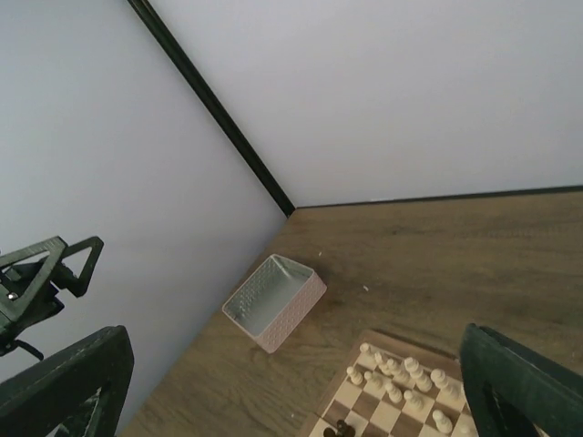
- Find the distance between the surface at <385, 282> and the tray seen at <293, 320>. Give it in centimeters.
- 19 cm
- depth check: the tray seen at <293, 320> vs the surface at <178, 172>, which is farther
- the surface at <178, 172>
- Quick one: depth of the surface at <200, 139>, in centimeters?
- 94 cm
